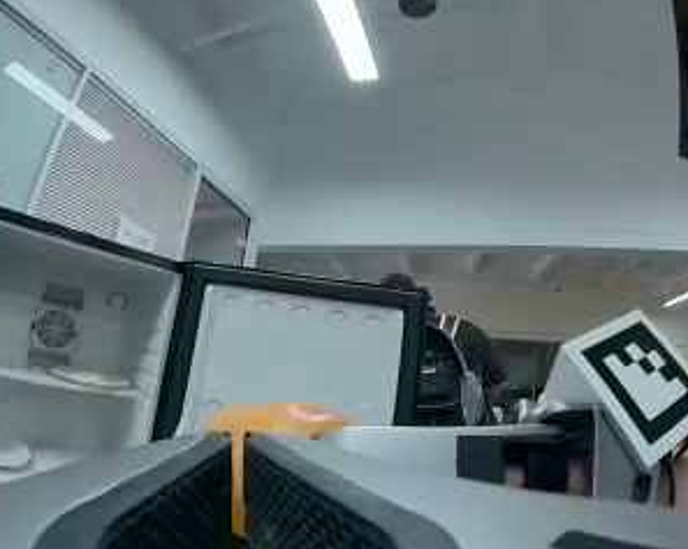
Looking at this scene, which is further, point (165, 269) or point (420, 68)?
point (420, 68)

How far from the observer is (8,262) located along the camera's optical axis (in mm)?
473

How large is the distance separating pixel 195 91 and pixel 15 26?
1.30m

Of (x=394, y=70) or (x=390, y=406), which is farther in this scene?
(x=394, y=70)

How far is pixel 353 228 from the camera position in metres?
2.77

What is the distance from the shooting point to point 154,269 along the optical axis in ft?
1.79

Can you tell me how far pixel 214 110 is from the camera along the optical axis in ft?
7.52

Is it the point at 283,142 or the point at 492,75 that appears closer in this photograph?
the point at 492,75

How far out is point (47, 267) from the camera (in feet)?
1.76

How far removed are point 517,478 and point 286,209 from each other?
293.1 cm

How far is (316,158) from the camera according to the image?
2966mm

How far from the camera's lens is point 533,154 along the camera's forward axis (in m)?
2.53

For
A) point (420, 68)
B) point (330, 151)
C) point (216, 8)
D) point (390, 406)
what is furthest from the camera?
point (330, 151)

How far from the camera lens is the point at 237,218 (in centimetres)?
283.0

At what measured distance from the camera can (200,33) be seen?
2.05 metres

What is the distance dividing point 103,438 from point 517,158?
2.92 meters

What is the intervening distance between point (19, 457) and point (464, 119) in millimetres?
3139

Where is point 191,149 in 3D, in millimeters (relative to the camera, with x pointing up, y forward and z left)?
(853, 2092, 991)

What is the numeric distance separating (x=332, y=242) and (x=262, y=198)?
777 millimetres

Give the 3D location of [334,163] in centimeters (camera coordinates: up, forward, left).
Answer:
(93.8, 291.7, 5.4)

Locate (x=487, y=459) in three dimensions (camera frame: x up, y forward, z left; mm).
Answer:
(-72, 135, -60)

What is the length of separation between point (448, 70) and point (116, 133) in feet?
7.94

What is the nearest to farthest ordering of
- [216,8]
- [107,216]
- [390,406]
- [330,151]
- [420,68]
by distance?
[390,406], [107,216], [216,8], [420,68], [330,151]
